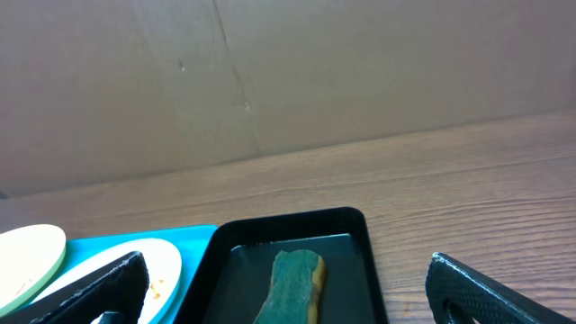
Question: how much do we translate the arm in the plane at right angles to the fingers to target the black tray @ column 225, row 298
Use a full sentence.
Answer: Before approaching the black tray @ column 225, row 298, the arm must first move 2.6 in left and 7.7 in down.

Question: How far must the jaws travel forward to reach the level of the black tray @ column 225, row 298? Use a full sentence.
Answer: The forward offset of the black tray @ column 225, row 298 from the gripper's fingertips along the gripper's axis is 6.0 in.

